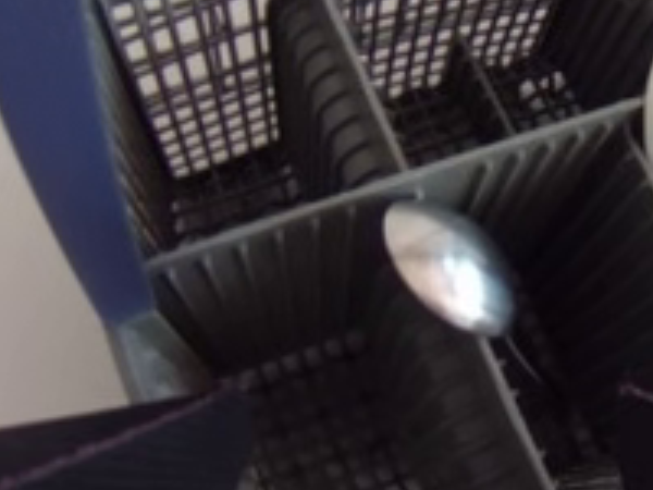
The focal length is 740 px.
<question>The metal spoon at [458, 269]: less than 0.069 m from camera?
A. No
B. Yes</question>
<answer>A</answer>
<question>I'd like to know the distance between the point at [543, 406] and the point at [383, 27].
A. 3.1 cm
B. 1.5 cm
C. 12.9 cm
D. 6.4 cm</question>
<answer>C</answer>
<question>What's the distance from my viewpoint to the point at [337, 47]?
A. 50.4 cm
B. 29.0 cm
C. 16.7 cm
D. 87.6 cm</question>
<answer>C</answer>
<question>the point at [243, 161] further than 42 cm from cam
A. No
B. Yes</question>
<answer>A</answer>
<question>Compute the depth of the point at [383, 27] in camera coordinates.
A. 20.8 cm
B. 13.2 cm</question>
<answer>A</answer>
